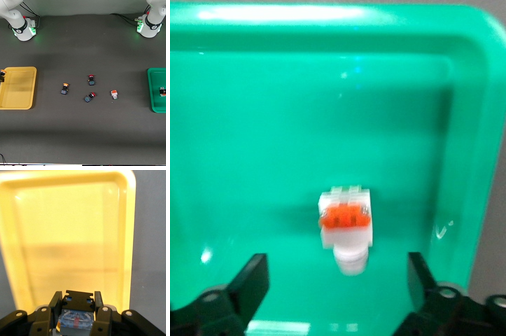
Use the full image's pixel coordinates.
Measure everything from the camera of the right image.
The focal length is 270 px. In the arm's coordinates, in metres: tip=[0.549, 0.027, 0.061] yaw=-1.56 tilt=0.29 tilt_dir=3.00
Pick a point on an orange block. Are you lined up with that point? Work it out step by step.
Orange block: pixel (346, 224)
Going straight down, the gripper lands at: (343, 236)
Gap right in the image ≈ 0.003 m
Gap up in the image ≈ 0.011 m
Image right, in the arm's axes = (cos(yaw), sin(yaw)) = (cos(-1.56), sin(-1.56)) = (0.011, -1.000)
Image up, in the arm's axes = (-sin(yaw), cos(yaw)) = (1.000, 0.011)
Move = gap right · image right + gap up · image up = 0.003 · (0.011, -1.000) + 0.011 · (1.000, 0.011) = (0.011, -0.003) m
New position = tip + move = (0.549, 0.027) + (0.011, -0.003) = (0.560, 0.024) m
Distance to move = √(0.011² + (-0.003)²) = 0.011 m
Lined up (within 0.02 m)? 0.011 < 0.02, so yes
